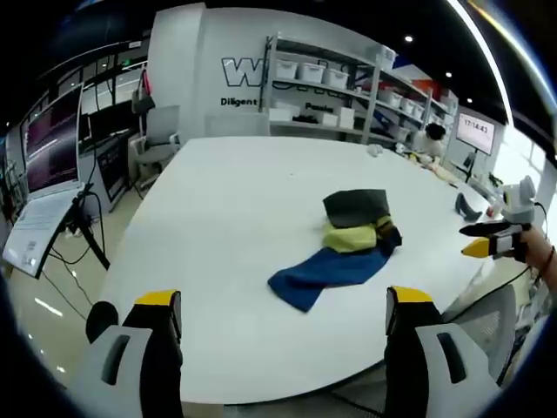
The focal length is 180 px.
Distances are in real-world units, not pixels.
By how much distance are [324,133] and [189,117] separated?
2079 millimetres

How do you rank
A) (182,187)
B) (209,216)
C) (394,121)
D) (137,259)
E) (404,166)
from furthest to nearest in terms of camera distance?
1. (394,121)
2. (404,166)
3. (182,187)
4. (209,216)
5. (137,259)

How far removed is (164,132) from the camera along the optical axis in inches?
67.13

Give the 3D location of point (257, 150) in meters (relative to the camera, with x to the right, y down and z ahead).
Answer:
(-0.122, -0.280, 0.847)

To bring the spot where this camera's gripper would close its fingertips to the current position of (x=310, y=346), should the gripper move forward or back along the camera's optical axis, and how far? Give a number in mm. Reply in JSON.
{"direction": "forward", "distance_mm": 74}

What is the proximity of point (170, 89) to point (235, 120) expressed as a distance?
158.4 centimetres

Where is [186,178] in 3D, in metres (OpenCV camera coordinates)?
(-0.322, -0.103, 0.555)

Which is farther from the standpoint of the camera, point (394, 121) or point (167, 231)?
point (394, 121)

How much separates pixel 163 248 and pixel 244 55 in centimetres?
277.8

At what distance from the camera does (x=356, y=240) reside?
1.112ft

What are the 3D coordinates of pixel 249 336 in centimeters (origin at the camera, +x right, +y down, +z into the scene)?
(-4.5, 17.2, 20.4)

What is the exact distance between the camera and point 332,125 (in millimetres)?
2345

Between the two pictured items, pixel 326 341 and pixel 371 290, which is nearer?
pixel 326 341

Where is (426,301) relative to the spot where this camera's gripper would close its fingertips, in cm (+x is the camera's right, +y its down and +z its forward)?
(8.1, 0.1, -5.5)

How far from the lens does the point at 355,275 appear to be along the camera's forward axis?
0.30m

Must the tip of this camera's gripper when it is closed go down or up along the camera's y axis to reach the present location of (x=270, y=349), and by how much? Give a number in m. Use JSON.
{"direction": "down", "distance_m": 0.134}

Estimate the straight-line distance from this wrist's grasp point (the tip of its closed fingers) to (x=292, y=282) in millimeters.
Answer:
166

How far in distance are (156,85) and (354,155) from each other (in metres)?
2.48

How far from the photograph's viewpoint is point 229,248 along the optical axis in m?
0.34

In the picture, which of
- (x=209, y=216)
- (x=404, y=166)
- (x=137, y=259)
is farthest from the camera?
(x=404, y=166)

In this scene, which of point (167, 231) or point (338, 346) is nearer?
point (338, 346)

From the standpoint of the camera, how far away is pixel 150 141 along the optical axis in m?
1.69

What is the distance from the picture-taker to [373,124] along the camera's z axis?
10.003 feet

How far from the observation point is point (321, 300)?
0.26 metres

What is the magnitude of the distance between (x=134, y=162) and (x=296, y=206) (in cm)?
228.0

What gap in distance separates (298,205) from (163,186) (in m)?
0.43

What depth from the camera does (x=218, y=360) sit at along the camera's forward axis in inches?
6.58
